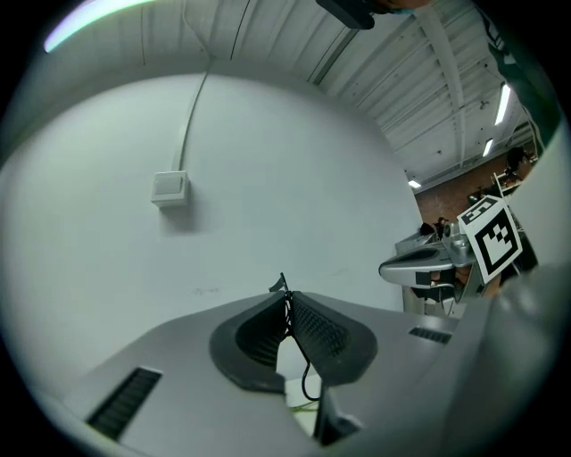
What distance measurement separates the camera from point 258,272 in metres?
0.34

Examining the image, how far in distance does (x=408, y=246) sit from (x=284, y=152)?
80.3 cm

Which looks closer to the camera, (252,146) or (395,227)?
(252,146)

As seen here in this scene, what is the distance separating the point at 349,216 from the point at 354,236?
0.09 m

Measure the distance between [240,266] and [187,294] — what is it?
151 millimetres

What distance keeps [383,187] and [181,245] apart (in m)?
1.08

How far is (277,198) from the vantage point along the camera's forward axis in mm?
420

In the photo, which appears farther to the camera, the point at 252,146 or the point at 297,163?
the point at 297,163

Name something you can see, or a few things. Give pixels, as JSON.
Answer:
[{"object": "curler", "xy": [287, 307]}]

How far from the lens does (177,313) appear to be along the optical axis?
0.785 feet

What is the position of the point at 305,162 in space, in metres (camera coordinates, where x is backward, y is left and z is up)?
(-0.513, -0.082, 0.264)

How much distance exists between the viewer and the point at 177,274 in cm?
26.4

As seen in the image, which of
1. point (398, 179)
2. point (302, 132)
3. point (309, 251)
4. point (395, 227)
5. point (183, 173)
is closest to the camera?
point (183, 173)

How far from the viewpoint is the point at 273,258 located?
371 mm

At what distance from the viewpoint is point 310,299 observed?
0.310 feet

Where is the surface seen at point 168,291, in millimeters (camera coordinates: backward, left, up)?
(-245, 283, -154)

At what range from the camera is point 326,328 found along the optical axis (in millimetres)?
65

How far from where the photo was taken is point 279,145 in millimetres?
484
